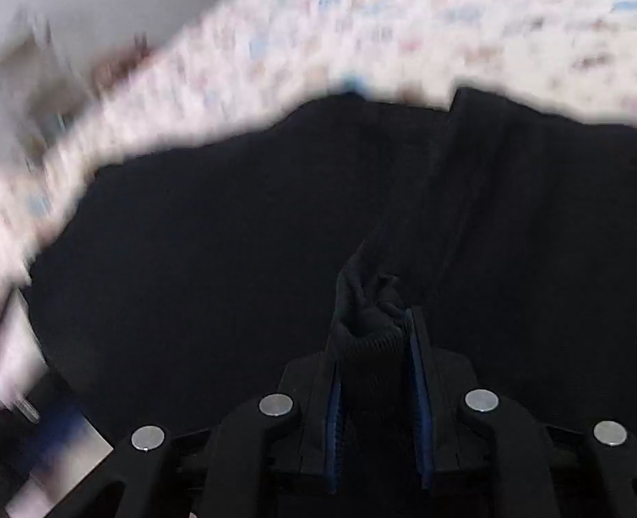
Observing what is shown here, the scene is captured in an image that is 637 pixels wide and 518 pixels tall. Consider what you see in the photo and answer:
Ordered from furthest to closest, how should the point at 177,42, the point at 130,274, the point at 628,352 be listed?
the point at 177,42 > the point at 130,274 > the point at 628,352

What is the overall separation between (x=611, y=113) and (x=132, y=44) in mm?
2307

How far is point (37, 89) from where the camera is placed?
1.565m

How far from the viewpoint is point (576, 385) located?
10.1 cm

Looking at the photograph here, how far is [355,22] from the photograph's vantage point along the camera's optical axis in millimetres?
413

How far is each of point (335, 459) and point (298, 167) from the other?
19.0 cm

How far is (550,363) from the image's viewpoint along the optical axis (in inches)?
4.22

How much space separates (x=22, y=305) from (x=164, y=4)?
2.511m

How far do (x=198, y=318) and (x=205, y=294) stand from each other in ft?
0.050

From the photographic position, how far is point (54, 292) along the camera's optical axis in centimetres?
30.7

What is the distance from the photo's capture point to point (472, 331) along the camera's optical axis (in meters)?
0.125

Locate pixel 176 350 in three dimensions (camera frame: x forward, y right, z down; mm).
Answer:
(202, -73, 47)

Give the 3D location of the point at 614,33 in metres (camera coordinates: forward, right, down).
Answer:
(0.202, 0.197, -0.151)

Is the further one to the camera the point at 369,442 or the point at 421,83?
the point at 421,83

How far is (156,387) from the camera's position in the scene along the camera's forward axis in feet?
0.631

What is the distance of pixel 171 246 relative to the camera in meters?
0.265

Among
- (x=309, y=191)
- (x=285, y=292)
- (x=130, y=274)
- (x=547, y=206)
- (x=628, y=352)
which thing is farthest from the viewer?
(x=130, y=274)

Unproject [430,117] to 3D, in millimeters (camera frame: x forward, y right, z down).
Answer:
(195, 55, -70)

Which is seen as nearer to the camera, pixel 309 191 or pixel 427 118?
pixel 427 118

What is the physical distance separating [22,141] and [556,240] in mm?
2231

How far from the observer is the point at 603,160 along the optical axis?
121 mm

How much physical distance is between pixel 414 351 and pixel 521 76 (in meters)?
0.213

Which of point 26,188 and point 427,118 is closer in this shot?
point 427,118
